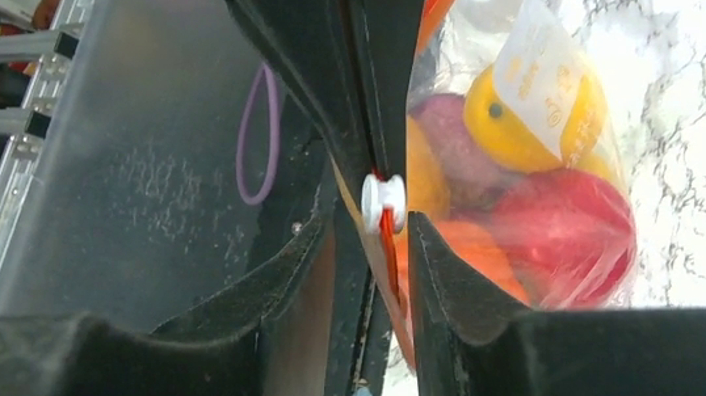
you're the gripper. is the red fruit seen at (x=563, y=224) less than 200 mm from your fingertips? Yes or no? yes
